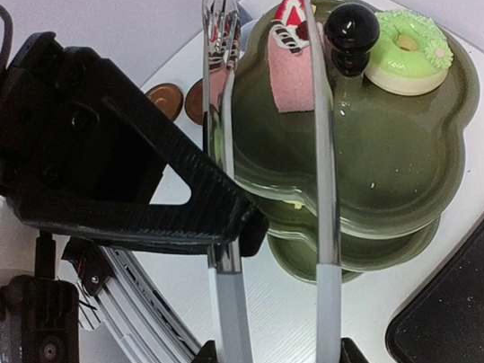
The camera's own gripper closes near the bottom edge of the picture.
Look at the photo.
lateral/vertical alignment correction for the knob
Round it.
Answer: Right 4 cm, then up 10 cm.
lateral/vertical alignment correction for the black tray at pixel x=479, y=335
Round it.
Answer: Right 28 cm, then down 24 cm.
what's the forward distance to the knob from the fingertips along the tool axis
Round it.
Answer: 10 cm.
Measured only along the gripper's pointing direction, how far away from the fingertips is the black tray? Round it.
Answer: 15 cm.
